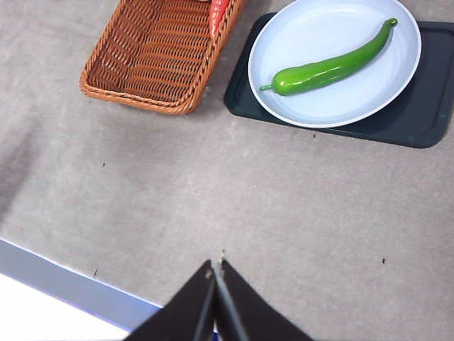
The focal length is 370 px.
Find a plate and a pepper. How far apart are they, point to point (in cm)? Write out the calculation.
Plate: pixel (308, 32), depth ≈ 49.6 cm
Pepper: pixel (327, 68), depth ≈ 43.8 cm
Gap in the image plane ≈ 6.7 cm
Depth gap = 49.6 − 43.8 = 5.8 cm
Distance = √(gap in the image plane² + depth gap²) = √(6.7² + 5.8²) = 8.9 cm
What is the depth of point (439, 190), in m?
0.39
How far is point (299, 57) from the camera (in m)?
0.49
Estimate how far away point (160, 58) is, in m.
0.56
